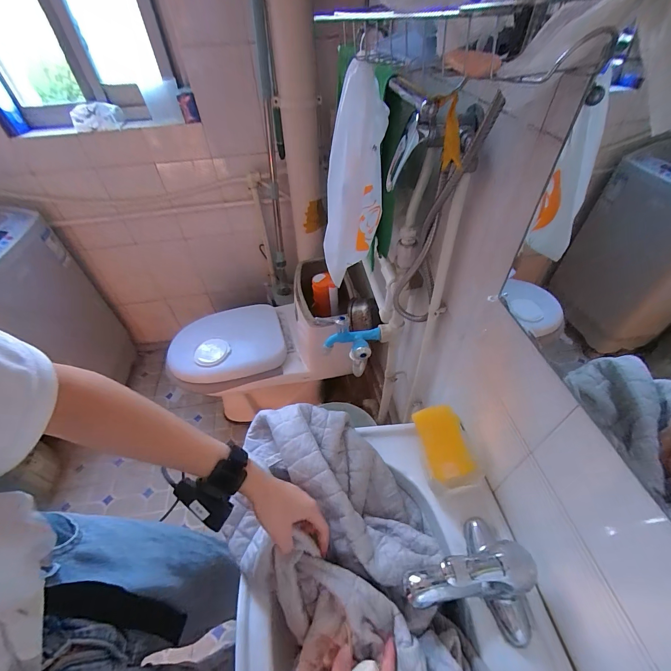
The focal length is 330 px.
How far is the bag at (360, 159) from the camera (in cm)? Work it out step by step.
Edges: (357, 58), (339, 287)
Actual span ≈ 33.6 cm
Span in the image = √((357 − 339)² + (287 − 58)²) = 230 px
Depth = focal length × actual span ÷ span in the image = 330 × 33.6 ÷ 230 = 48.2 cm
